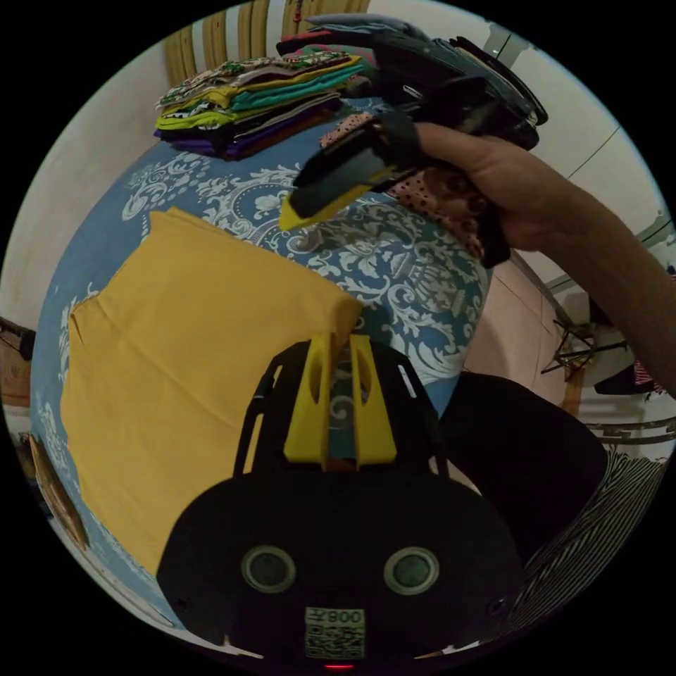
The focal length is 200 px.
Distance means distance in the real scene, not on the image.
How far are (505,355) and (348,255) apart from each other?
1712 millimetres

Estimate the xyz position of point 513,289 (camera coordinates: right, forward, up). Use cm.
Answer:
(164.2, 140.2, 50.1)

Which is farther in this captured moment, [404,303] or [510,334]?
[510,334]

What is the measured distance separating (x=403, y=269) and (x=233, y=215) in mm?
380

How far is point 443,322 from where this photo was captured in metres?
0.34

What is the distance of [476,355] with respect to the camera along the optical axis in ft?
4.26

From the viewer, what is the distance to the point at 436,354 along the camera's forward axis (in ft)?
1.07

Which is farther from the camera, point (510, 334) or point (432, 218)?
point (510, 334)

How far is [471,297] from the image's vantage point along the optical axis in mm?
358

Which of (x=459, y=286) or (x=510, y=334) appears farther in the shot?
(x=510, y=334)

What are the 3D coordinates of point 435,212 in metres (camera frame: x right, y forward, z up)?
(0.214, 0.361, 0.294)

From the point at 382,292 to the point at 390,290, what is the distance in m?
0.02

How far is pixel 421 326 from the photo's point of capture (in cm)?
33.3

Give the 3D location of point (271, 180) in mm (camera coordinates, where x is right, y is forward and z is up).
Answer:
(-169, 365, 390)

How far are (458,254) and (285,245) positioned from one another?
370 mm

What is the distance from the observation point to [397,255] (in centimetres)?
35.5

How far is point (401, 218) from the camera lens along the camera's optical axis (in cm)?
37.4

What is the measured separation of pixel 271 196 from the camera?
35.9 cm

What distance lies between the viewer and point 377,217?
0.37 m

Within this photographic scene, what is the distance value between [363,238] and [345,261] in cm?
6.9

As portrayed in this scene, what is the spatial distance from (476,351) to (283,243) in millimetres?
1514
